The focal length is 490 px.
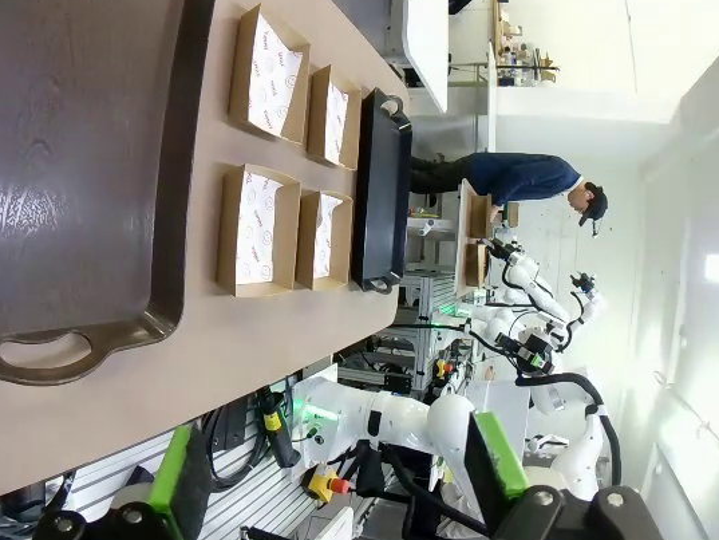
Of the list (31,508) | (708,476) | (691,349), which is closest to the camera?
(31,508)

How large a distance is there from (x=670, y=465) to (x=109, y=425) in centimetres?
401.8

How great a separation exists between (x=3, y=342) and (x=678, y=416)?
4105mm

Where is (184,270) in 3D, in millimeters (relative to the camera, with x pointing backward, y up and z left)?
(-425, 0, 160)

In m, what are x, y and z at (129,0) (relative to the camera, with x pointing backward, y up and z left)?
(-0.342, 0.233, 0.198)

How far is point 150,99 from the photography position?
39.0 cm

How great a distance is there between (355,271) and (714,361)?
3.057 metres

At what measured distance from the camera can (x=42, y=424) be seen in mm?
302

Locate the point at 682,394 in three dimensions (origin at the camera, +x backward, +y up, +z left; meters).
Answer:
(-3.113, -0.964, -2.511)

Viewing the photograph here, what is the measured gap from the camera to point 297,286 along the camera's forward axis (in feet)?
2.271

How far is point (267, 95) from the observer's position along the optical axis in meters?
0.572

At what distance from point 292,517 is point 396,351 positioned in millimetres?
1867

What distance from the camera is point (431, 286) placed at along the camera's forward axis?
2693 mm

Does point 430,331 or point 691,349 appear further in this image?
point 691,349

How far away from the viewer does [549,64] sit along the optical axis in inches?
159.69

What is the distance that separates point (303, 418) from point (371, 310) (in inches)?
11.25

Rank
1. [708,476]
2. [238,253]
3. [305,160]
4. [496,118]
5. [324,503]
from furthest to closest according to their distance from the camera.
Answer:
1. [496,118]
2. [708,476]
3. [324,503]
4. [305,160]
5. [238,253]

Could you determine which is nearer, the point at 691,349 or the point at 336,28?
the point at 336,28

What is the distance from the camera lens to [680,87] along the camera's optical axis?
3599 millimetres

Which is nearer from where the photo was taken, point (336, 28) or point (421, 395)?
point (336, 28)

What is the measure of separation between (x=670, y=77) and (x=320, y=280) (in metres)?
4.512

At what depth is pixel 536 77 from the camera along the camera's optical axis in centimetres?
413.8

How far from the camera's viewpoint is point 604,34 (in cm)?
393.1
